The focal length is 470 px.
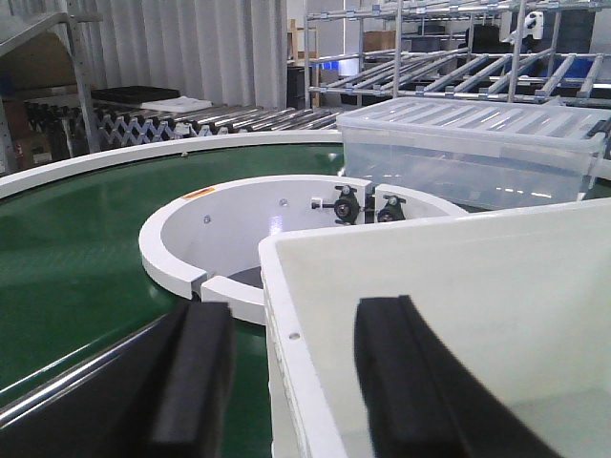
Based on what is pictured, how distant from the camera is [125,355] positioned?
0.095 metres

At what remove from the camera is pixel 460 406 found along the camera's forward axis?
0.077 meters

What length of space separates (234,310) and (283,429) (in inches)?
10.20

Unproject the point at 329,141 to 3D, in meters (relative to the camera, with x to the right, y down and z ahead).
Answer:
(0.134, -0.243, 1.690)

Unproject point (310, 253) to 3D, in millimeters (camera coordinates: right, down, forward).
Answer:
(15, 38, 398)

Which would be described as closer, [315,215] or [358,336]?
[358,336]

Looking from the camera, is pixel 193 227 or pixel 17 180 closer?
pixel 193 227

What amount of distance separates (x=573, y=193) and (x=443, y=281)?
0.646 metres

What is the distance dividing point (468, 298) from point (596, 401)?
0.180 meters

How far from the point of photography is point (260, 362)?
23.38 inches

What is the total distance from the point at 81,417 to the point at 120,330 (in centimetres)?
64.5

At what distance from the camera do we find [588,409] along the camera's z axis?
460mm

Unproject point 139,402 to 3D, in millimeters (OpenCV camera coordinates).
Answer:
(-26, 33, 81)

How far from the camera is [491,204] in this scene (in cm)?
103.2

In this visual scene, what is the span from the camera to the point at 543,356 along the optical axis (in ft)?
1.542

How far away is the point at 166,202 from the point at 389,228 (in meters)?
0.842

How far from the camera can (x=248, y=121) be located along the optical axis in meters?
2.314

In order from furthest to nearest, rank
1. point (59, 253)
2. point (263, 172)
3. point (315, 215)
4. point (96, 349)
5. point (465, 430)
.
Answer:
1. point (263, 172)
2. point (315, 215)
3. point (59, 253)
4. point (96, 349)
5. point (465, 430)

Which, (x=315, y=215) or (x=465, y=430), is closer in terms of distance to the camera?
(x=465, y=430)

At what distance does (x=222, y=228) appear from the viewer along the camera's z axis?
112.5 centimetres

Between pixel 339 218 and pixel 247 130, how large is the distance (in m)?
1.181

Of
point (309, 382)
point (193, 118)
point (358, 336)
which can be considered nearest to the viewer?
point (358, 336)

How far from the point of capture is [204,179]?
4.346 ft
